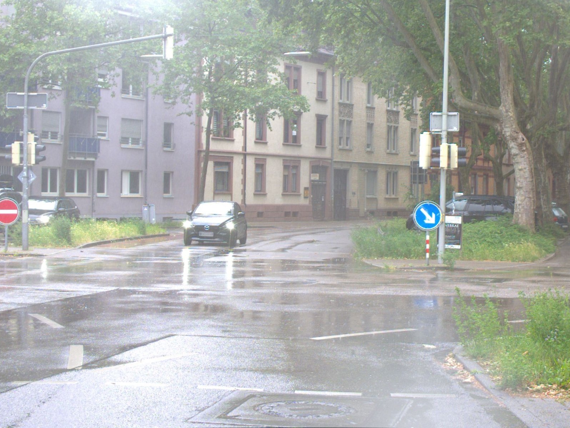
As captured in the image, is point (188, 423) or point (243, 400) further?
point (243, 400)

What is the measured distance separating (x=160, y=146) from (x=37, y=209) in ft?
121

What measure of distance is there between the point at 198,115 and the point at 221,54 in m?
10.2

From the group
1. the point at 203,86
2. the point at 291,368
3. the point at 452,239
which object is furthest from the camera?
the point at 203,86

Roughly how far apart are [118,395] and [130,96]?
193 feet

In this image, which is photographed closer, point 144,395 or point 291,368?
point 144,395

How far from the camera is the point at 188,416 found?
8290 mm

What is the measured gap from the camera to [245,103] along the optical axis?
6296 cm

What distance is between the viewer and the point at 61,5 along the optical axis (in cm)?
5397

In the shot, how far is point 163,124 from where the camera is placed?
6949 centimetres

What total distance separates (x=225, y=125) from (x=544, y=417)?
66685 millimetres

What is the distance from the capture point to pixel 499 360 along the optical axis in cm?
1073

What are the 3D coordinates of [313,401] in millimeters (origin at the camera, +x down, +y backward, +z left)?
(1339, -8797, -206)

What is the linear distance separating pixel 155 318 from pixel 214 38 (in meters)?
51.1

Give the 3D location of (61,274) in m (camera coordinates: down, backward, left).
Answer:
(1.49, -30.14, 5.52)

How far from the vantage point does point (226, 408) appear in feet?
28.1

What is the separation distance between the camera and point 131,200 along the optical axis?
6721cm

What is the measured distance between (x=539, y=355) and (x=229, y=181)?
65867mm

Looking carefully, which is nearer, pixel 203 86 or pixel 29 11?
pixel 29 11

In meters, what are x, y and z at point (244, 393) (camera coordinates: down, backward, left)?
(1.33, -9.14, 0.30)

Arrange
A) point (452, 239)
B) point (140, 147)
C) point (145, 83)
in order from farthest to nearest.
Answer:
1. point (140, 147)
2. point (145, 83)
3. point (452, 239)

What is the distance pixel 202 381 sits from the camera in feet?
31.6

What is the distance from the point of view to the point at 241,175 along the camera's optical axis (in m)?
76.1
